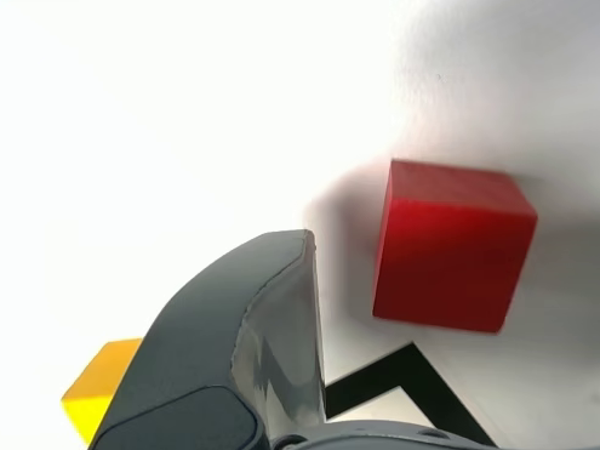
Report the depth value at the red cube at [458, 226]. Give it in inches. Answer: 5.1 inches.
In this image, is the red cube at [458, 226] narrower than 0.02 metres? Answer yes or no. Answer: No.
